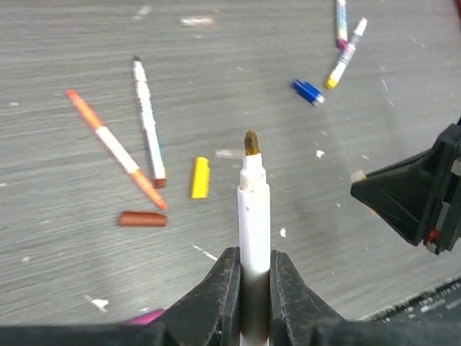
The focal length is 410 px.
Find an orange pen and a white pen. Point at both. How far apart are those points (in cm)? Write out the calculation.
Orange pen: pixel (107, 137), depth ≈ 36.7 cm
White pen: pixel (158, 170), depth ≈ 37.7 cm
Gap across the image ≈ 5.3 cm
Depth gap = 37.7 - 36.7 = 1.0 cm
Straight-line distance = sqrt(gap across the image^2 + depth gap^2) = sqrt(5.3^2 + 1.0^2) = 5.4 cm
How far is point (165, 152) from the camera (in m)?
0.393
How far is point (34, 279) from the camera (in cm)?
32.8
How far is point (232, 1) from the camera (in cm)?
46.1
